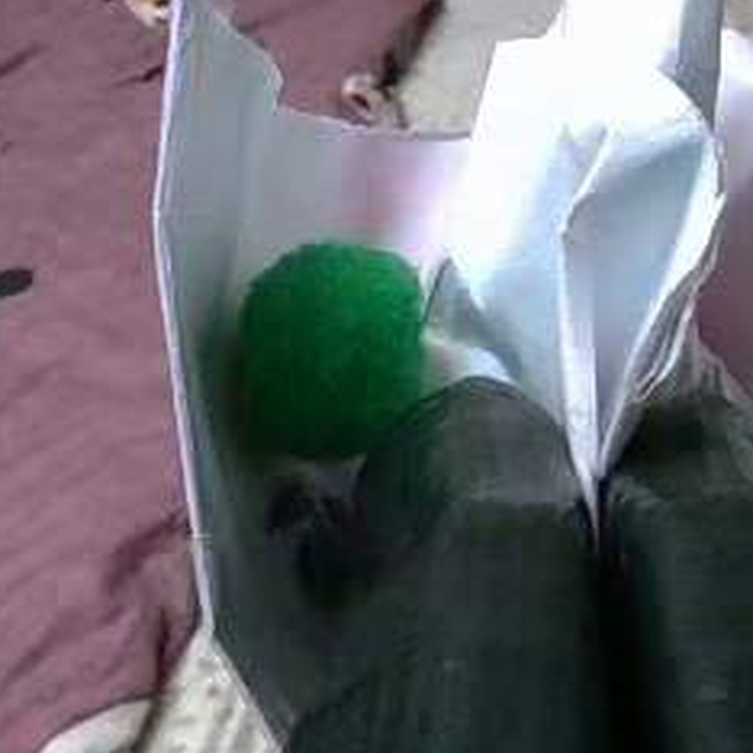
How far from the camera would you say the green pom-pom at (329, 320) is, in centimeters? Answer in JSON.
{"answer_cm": 9.9}
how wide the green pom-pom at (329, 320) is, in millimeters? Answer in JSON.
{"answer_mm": 14}
